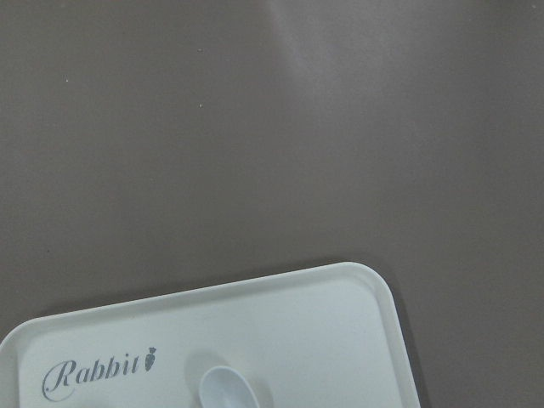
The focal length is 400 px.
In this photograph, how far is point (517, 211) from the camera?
13.65 inches

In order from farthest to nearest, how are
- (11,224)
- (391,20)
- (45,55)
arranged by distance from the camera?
(391,20), (45,55), (11,224)

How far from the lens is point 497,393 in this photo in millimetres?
310

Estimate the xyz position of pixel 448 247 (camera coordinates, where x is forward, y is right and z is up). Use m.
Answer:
(0.337, 0.150, -0.035)

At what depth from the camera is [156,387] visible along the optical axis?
0.986ft

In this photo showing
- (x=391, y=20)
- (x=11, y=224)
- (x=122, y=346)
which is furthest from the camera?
(x=391, y=20)

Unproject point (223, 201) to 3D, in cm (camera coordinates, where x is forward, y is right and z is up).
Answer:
(33.9, -4.2, 0.5)

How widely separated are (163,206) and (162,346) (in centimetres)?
11.2

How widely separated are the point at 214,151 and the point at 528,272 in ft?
0.94

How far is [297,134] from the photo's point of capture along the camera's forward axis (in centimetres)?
35.6

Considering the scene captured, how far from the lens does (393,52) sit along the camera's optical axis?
1.248 ft

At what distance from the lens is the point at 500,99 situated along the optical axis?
373mm

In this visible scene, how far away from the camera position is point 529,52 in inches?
15.23

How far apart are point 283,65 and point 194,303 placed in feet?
0.75

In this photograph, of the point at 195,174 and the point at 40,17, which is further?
the point at 40,17

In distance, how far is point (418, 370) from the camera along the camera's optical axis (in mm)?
312

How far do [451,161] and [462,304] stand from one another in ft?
0.41

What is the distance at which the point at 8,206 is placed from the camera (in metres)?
0.33

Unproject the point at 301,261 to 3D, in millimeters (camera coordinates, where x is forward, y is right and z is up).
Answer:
(329, 24, -46)

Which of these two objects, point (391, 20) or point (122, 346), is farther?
point (391, 20)

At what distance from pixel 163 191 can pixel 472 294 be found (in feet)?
0.90

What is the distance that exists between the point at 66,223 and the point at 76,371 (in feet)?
0.38

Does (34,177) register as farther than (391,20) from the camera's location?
No
